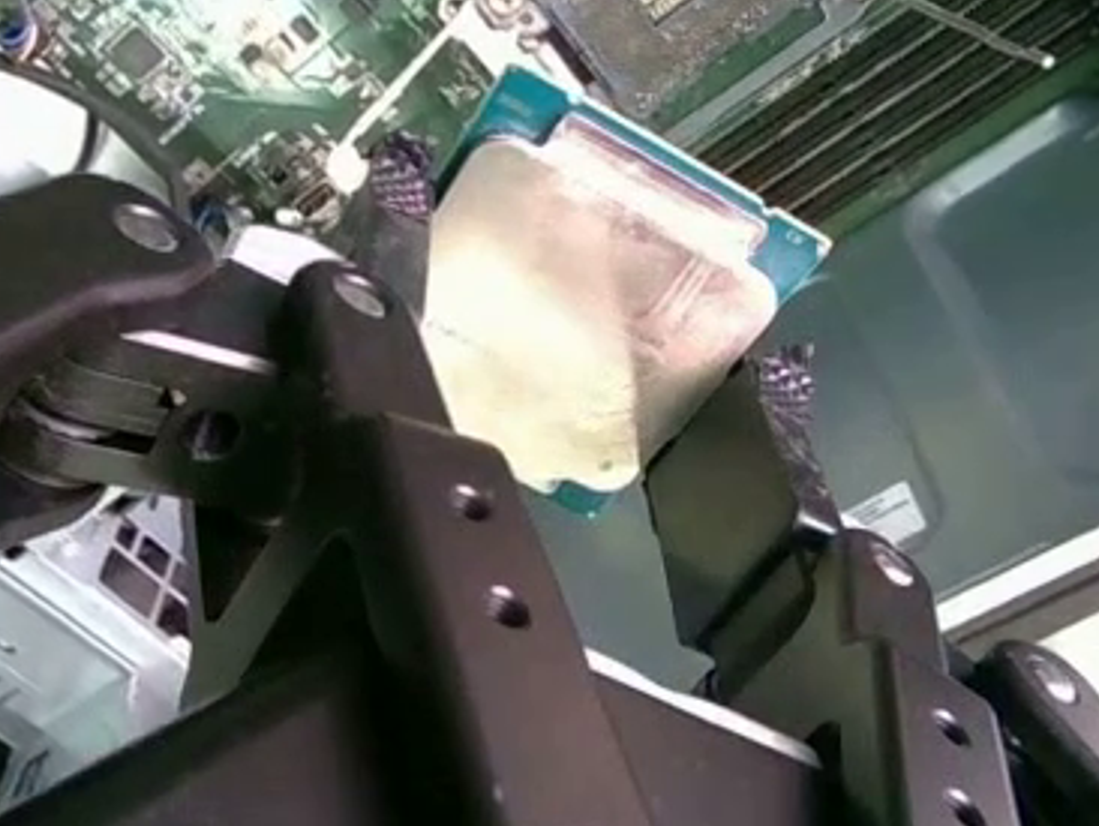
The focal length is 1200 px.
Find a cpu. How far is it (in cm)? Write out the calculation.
Location: (602, 307)
Edges: (430, 215), (715, 383)
Size in pixels = √((715 − 430)² + (383 − 215)²) = 331 px
Real size ≈ 4.2 cm
Depth = focal length × real size ÷ size in pixels = 1200 × 4.2 ÷ 331 = 15.2 cm
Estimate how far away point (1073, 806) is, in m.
0.101
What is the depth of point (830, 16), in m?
0.304
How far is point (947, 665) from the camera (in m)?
0.111
